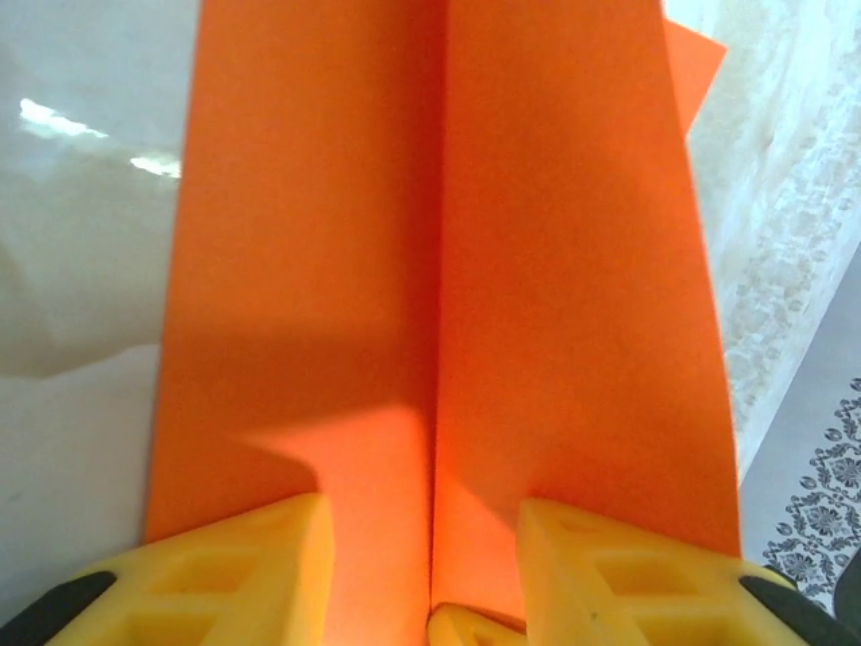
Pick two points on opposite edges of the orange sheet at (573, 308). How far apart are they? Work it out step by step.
Real size ≈ 4.2 cm
Edges: (441, 308), (712, 308)
Size in pixels = 712 - 441 = 271 px
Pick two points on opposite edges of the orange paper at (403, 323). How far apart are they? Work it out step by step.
Real size ≈ 7.0 cm
Edges: (166, 323), (715, 323)
Size in pixels = 715 - 166 = 549 px
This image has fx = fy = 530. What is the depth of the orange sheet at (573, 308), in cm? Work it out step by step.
Depth = focal length * real size / size in pixels = 530 * 4.2 / 271 = 8.2 cm
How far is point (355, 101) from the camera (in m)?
0.067
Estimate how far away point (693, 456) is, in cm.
7.1
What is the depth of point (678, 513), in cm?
7.2
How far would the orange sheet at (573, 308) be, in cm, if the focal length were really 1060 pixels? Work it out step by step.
Depth = focal length * real size / size in pixels = 1060 * 4.2 / 271 = 16.4 cm
